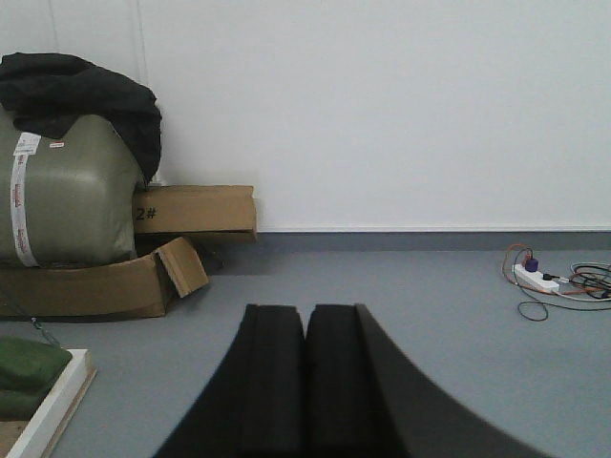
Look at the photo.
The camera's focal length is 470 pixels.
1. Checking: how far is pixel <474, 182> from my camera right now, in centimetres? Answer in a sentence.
The distance between the lens and pixel <474, 182> is 216.6 cm.
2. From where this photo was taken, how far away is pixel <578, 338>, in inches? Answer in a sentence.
The z-distance from the camera to pixel <578, 338> is 64.8 in.
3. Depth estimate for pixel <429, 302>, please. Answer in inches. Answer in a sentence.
Pixel <429, 302> sits 72.9 in from the camera.
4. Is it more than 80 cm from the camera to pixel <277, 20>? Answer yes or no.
yes
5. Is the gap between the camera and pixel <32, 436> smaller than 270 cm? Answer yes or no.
yes
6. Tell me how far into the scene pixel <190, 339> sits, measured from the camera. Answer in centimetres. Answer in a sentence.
The camera is separated from pixel <190, 339> by 163.5 cm.
